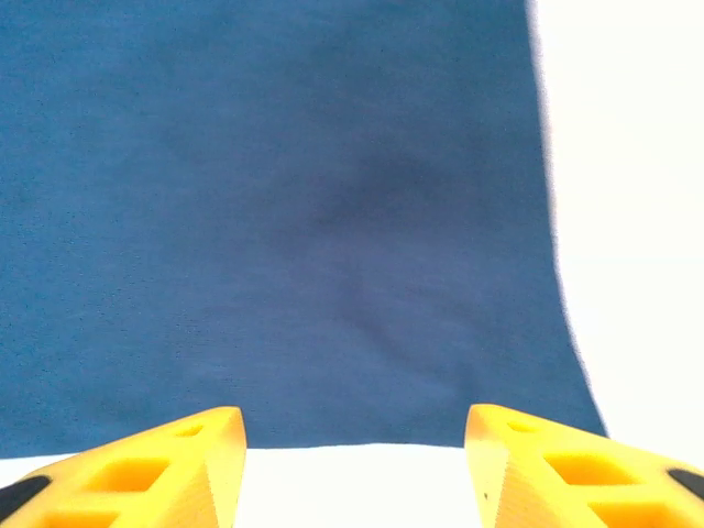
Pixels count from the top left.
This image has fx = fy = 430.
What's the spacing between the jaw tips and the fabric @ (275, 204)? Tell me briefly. Around 10.4 cm to the fabric @ (275, 204).
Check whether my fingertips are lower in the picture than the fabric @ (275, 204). Yes.
